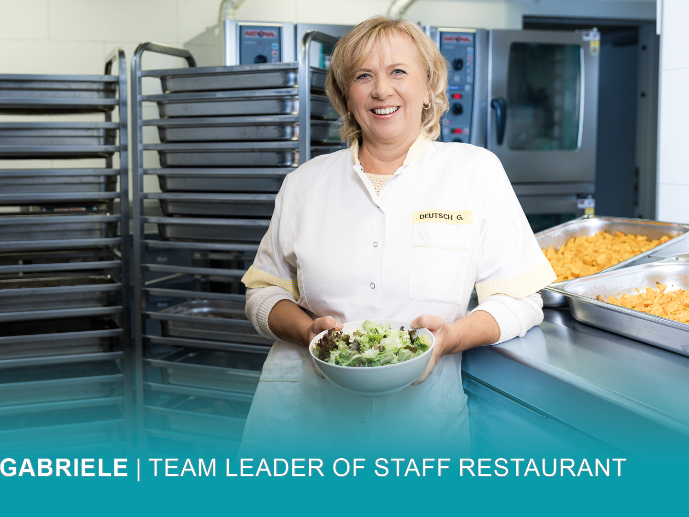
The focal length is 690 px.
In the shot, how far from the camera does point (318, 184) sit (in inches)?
59.5

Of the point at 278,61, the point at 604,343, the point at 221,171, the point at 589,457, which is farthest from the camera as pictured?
the point at 278,61

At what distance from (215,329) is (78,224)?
0.77 m

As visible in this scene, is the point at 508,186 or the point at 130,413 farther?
the point at 130,413

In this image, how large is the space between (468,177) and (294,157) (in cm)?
150

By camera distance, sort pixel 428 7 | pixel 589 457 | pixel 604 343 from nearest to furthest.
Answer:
pixel 589 457 < pixel 604 343 < pixel 428 7

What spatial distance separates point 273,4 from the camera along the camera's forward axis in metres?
4.25

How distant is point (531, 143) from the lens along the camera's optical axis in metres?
4.01

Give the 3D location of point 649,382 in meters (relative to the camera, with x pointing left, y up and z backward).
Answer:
(-0.49, -0.20, -1.14)

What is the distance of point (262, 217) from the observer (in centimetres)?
291

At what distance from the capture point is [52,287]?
2.99 m

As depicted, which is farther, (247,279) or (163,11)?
(163,11)

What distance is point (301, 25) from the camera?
348 cm

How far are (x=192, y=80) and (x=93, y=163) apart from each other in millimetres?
1482

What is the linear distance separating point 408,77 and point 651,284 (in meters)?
0.79

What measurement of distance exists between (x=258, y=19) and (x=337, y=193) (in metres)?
3.10

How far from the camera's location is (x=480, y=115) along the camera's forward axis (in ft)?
12.7

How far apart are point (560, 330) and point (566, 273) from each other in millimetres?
415

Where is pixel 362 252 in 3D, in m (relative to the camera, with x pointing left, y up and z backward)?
(-0.04, 0.01, -1.41)

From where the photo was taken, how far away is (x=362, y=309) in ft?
4.66

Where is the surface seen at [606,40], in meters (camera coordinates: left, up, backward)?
(-1.93, 1.61, -5.20)

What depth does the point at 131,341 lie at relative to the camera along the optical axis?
324 cm

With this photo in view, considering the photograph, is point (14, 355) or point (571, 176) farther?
point (571, 176)
